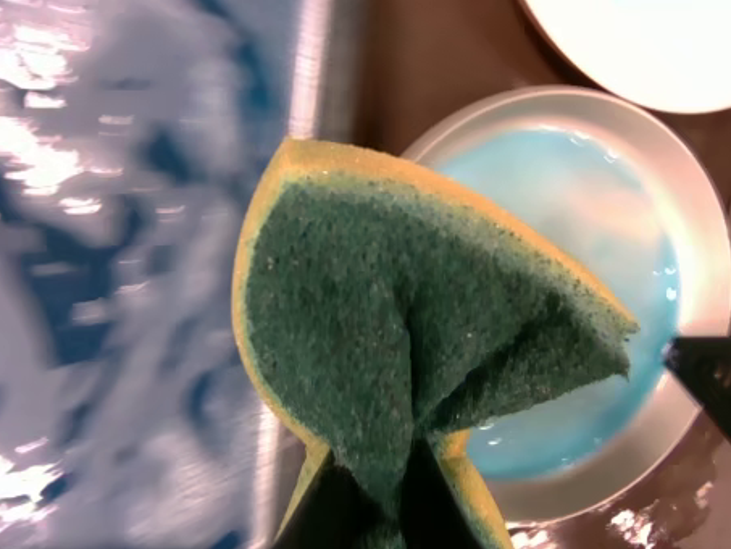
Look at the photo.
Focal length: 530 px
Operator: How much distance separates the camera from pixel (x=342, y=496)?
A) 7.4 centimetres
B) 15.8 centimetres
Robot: A
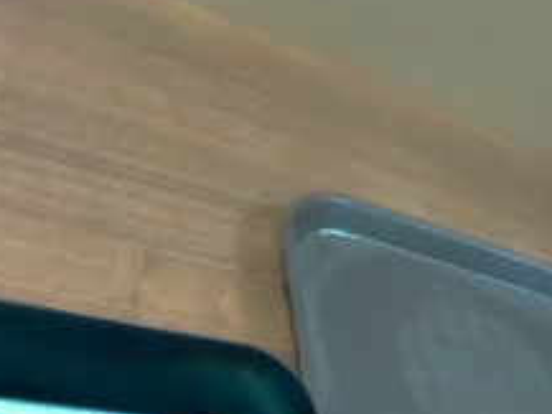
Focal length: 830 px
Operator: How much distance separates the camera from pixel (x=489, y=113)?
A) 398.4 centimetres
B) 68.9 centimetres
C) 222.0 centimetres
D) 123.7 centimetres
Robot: B
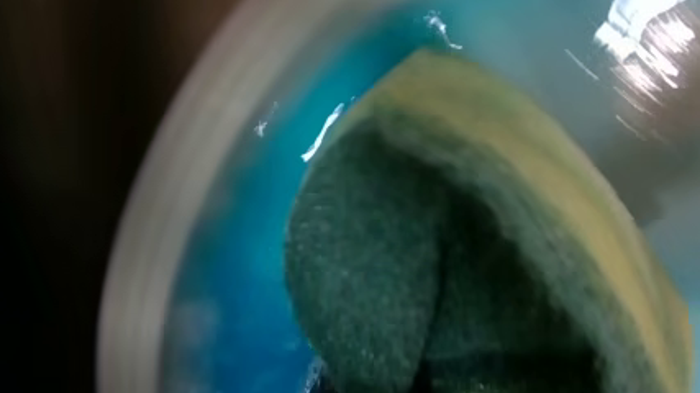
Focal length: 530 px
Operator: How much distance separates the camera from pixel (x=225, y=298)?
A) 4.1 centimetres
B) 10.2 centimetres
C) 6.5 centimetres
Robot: B
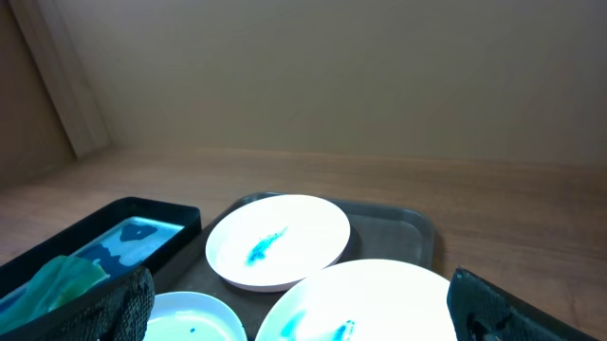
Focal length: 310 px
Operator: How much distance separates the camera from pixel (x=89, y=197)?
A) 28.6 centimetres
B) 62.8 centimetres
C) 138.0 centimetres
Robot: B
